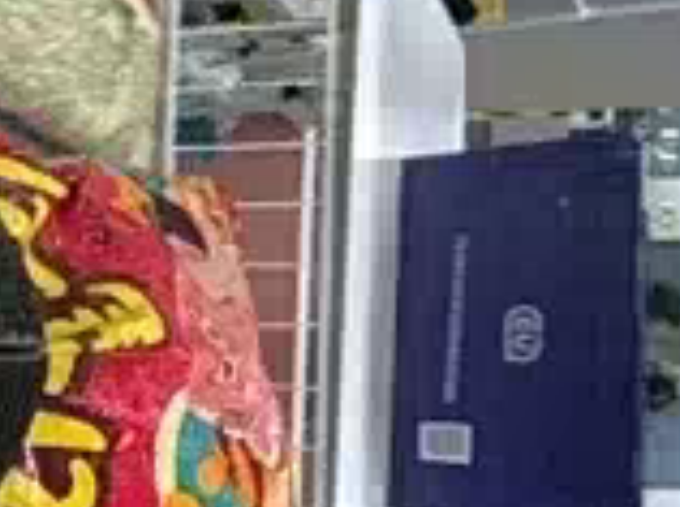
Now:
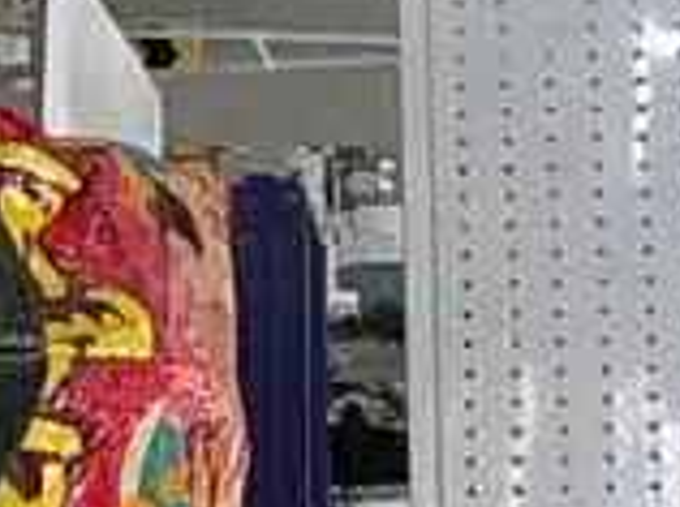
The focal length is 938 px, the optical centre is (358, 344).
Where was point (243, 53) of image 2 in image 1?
[555, 2]
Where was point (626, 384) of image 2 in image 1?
out of view
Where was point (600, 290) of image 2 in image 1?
out of view
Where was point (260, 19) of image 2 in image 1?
out of view
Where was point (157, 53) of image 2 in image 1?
[457, 7]
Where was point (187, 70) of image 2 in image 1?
[487, 27]
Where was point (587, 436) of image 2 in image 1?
out of view
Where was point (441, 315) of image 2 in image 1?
out of view
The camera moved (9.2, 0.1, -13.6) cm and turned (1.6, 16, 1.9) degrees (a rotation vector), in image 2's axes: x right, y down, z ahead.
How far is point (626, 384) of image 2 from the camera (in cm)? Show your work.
Same point in image 1: out of view, so can't triangulate
Depth ≈ 50.5 cm
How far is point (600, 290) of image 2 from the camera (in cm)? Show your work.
Same point in image 1: out of view, so can't triangulate
Depth ≈ 50.9 cm
